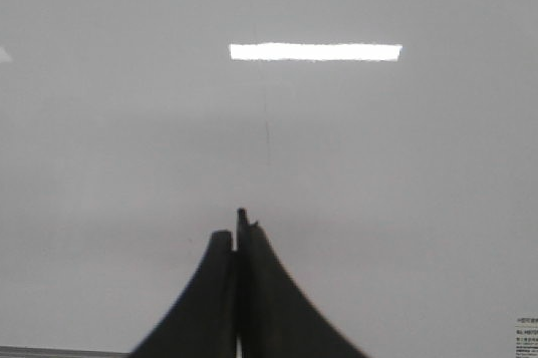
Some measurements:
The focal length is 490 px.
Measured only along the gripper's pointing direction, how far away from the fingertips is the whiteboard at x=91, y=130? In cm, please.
20 cm
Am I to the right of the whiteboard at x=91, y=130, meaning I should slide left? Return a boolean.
true
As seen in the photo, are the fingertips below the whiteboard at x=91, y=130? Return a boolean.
true
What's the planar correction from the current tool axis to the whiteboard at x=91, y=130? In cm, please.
9 cm to the left, 4 cm down
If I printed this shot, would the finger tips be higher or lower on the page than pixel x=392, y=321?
higher
